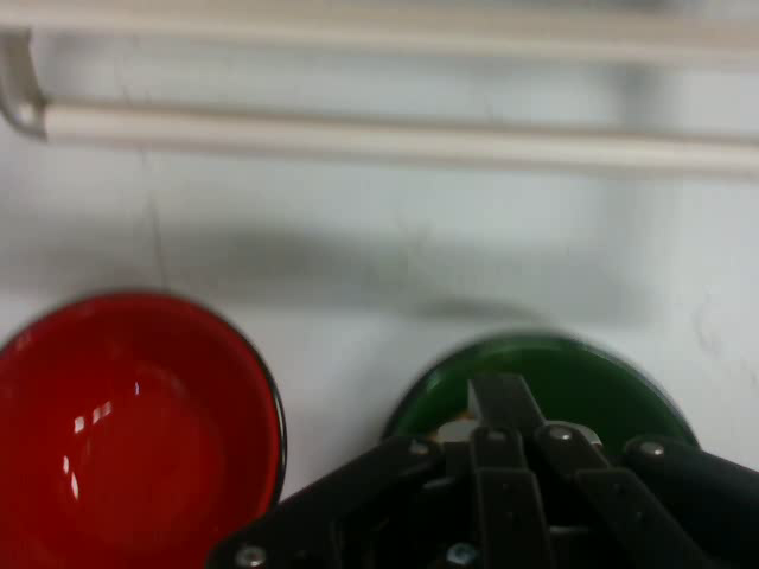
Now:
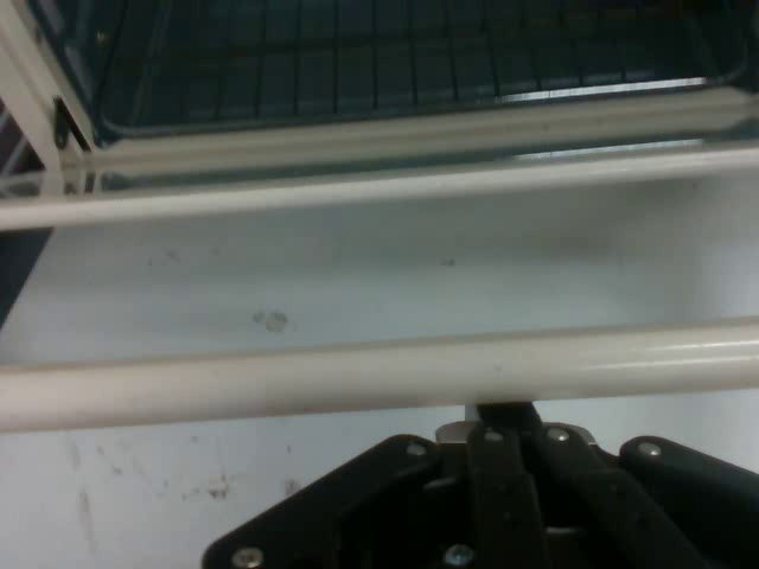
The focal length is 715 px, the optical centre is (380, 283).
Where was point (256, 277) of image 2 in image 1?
out of view
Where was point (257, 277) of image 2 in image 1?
out of view
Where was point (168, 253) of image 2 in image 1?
out of view
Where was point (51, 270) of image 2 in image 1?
out of view
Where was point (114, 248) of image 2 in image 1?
out of view
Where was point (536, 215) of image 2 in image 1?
out of view
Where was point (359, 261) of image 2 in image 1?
out of view
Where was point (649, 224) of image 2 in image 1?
out of view
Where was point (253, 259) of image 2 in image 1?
out of view
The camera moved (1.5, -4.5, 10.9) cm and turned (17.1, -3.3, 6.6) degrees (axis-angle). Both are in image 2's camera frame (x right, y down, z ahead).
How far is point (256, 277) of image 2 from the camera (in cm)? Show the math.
In image 1: out of view, so can't triangulate
Depth ~ 40.8 cm
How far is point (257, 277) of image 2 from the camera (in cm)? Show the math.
In image 1: out of view, so can't triangulate
Depth ~ 40.7 cm
